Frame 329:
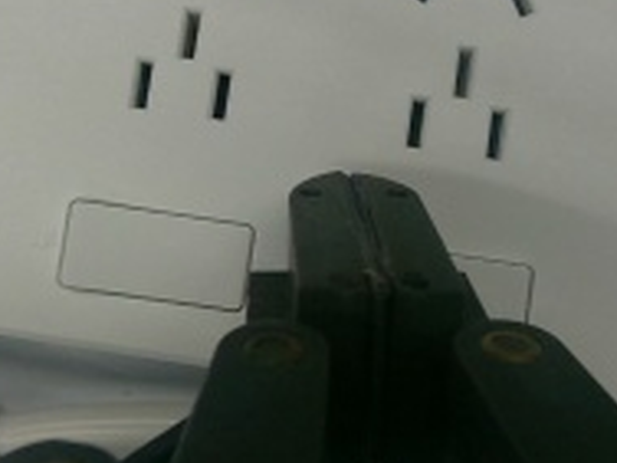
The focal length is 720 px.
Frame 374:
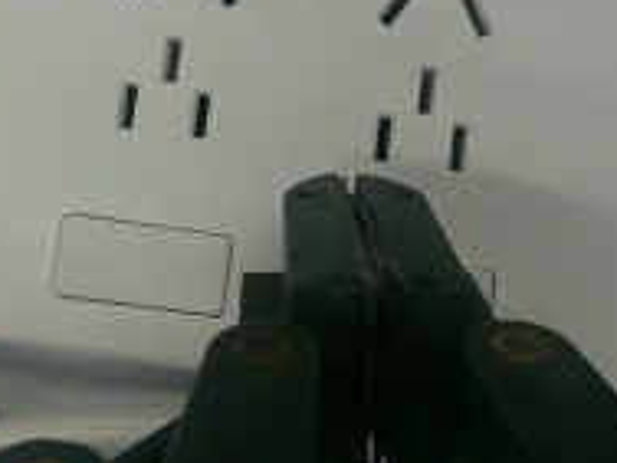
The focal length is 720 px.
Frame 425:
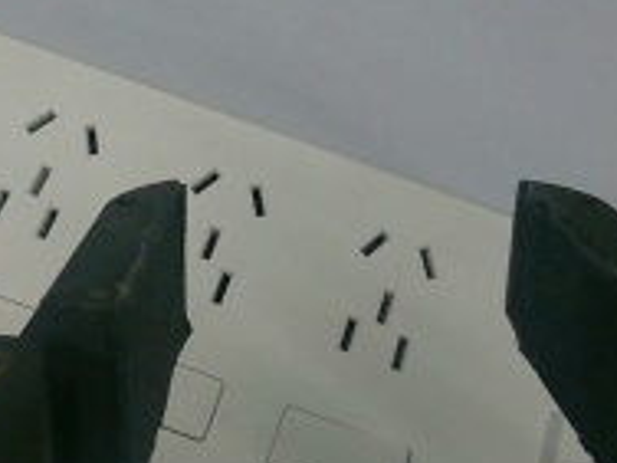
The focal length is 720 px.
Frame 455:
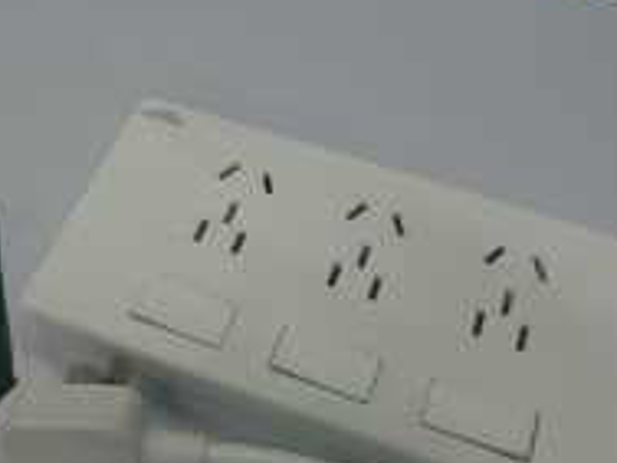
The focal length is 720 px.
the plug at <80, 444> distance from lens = 0.185m
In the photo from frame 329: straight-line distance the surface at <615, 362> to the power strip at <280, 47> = 0.072m
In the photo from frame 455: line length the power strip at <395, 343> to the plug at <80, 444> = 0.089m
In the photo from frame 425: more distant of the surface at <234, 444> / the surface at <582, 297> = The surface at <234, 444>
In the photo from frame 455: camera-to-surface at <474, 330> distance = 0.208m
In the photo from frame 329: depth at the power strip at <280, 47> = 0.113m
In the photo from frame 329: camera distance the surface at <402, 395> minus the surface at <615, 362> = -0.035m
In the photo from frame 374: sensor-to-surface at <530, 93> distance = 0.121m
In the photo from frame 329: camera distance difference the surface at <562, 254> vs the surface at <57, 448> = 0.051m
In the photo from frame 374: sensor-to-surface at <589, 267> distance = 0.120m
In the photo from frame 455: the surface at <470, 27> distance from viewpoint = 0.303m
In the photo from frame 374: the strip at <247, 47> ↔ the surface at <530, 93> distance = 0.049m
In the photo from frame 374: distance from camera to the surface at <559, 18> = 0.121m
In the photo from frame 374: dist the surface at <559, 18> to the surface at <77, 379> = 0.114m
